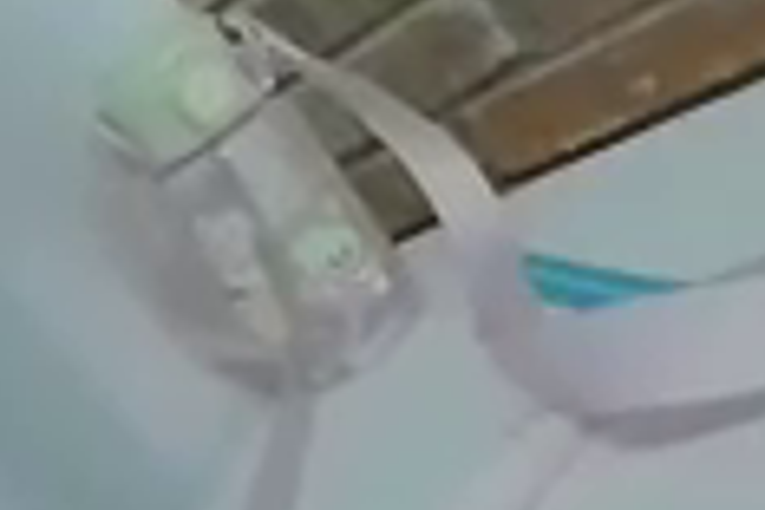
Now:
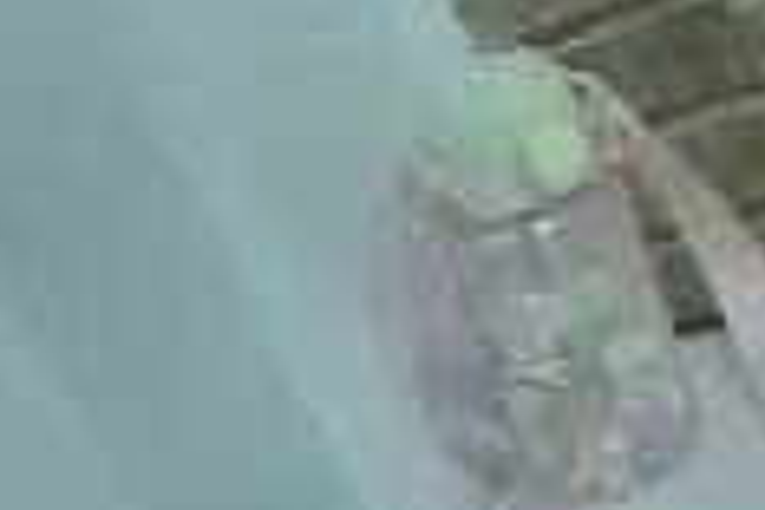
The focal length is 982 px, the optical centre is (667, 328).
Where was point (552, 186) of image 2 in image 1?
[212, 121]
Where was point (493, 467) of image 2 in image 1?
[258, 374]
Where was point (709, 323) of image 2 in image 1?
[427, 215]
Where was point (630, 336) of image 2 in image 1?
[318, 233]
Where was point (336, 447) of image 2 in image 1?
[107, 383]
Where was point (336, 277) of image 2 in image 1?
[81, 239]
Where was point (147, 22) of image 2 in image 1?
out of view
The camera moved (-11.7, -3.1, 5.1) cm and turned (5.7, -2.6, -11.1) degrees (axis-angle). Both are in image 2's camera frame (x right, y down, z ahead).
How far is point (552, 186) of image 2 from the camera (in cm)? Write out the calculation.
Match in image 1: (212, 121)
Lens distortion: too large to triangulate
Depth ≈ 35.6 cm
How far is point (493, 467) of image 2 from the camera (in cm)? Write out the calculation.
Match in image 1: (258, 374)
Lens distortion: too large to triangulate
Depth ≈ 43.2 cm
